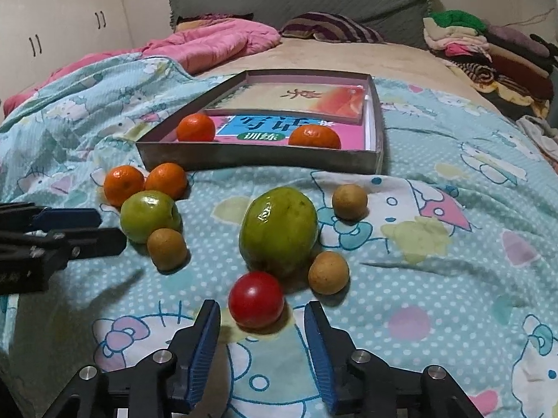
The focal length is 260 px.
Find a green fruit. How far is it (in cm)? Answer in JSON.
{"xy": [280, 227], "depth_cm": 13.2}
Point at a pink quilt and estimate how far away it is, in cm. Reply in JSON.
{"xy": [201, 48], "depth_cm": 59.8}
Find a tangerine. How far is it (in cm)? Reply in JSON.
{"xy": [307, 135], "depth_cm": 17.8}
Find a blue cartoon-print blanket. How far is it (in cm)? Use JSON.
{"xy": [474, 255], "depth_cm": 12.1}
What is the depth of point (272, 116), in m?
0.289
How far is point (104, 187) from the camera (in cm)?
20.0
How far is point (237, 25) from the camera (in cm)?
106.1
